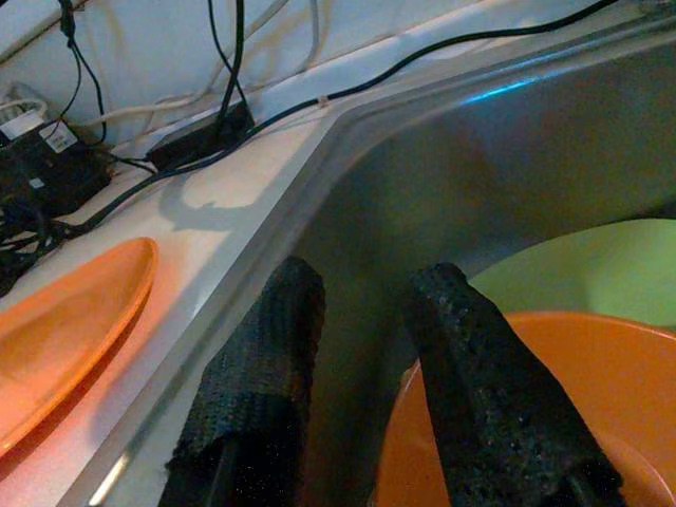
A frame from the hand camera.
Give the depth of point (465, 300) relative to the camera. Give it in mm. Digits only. 80
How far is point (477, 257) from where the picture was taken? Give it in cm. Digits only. 37.7
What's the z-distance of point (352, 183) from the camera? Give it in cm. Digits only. 32.3
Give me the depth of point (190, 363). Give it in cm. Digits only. 20.8
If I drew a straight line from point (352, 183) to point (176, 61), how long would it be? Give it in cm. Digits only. 31.4
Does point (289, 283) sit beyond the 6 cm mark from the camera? yes
